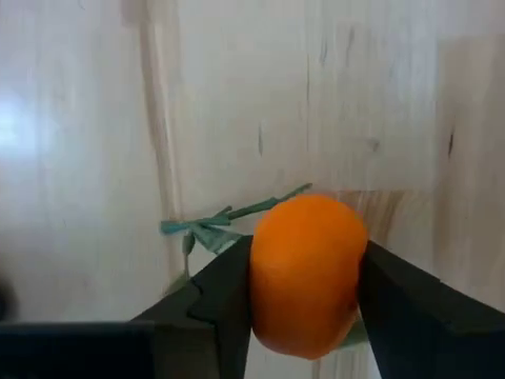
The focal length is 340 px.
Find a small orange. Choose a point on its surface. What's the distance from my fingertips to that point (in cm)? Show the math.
Where the fingertips would meet: at (305, 252), depth ≈ 11.0 cm
Small orange: at (310, 238), depth ≈ 8.4 cm
Ahead = object depth - fingertip depth = 8.4 - 11.0 = -2.6 cm
Right of the fingertips ≈ -0.1 cm
Down from the fingertips ≈ -0.8 cm
Straight-line distance = sqrt(ahead^2 + right^2 + down^2) = sqrt((-2.6)^2 + (-0.1)^2 + (-0.8)^2) = 2.7 cm
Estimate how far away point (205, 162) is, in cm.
12.8
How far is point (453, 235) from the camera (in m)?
0.12
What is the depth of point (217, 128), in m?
0.12
